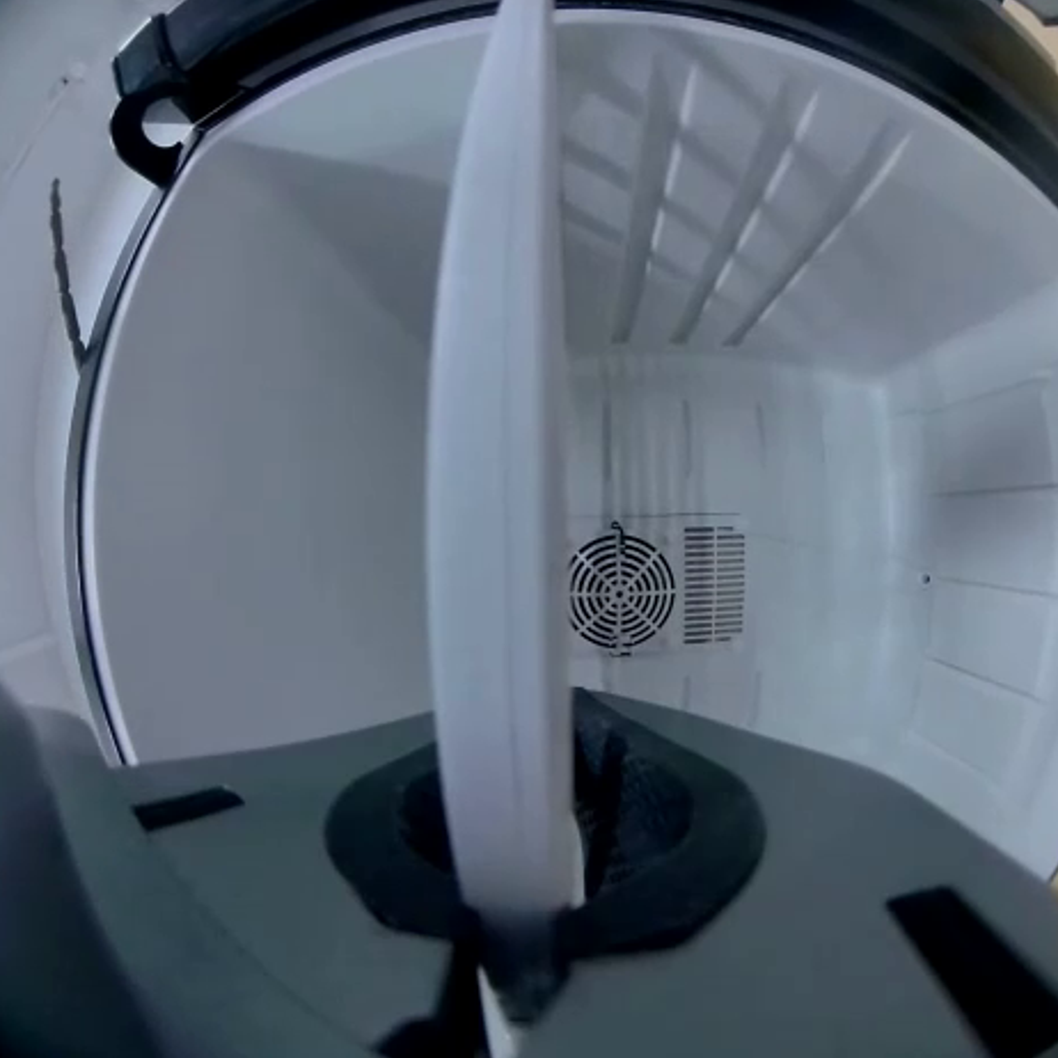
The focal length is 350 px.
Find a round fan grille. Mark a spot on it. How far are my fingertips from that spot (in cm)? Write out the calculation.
Where the fingertips would meet: at (538, 690), depth ≈ 10.7 cm
Round fan grille: at (626, 591), depth ≈ 24.2 cm
Ahead = object depth - fingertip depth = 24.2 - 10.7 = 13.5 cm
Right of the fingertips ≈ 5.4 cm
Down from the fingertips ≈ -0.7 cm
Distance = √(ahead² + right² + down²) = √(13.5² + 5.4² + (-0.7)²) = 14.6 cm
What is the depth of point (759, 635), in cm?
24.4
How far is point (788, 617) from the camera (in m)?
0.24
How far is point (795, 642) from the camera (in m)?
0.24
